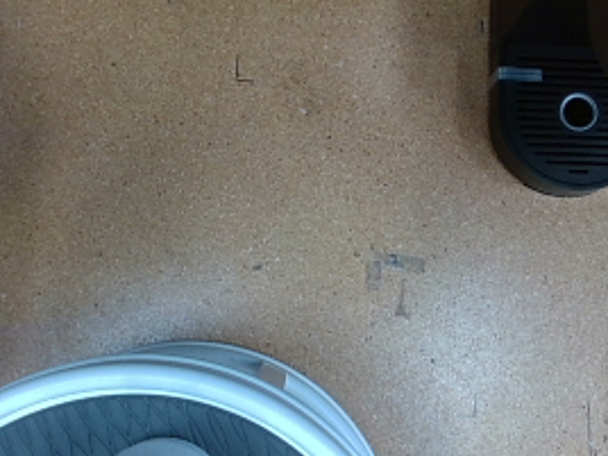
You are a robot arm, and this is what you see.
how far away is the spot at (82, 409) from the spot at (318, 325)
A) 8.5 inches
B) 4.0 inches
C) 18.1 inches
A
What is the direct line distance between the spot at (600, 402) and the spot at (91, 55)?
A) 18.4 inches
B) 5.9 inches
C) 8.6 inches
D) 12.6 inches
A
How far is the spot at (91, 55) from me, looking through this camera?
A) 6.2 inches
B) 11.5 inches
C) 3.3 inches
D) 21.6 inches
D
Please report the distance between the lens and the spot at (180, 266).
A) 10.1 inches
B) 20.8 inches
B
What is the depth value of the spot at (339, 114)?
A) 21.3 inches
B) 13.2 inches
C) 8.1 inches
D) 5.0 inches
A
Could you check if the spot at (318, 325) is closer to the camera than 10 inches?
A) Yes
B) No
B
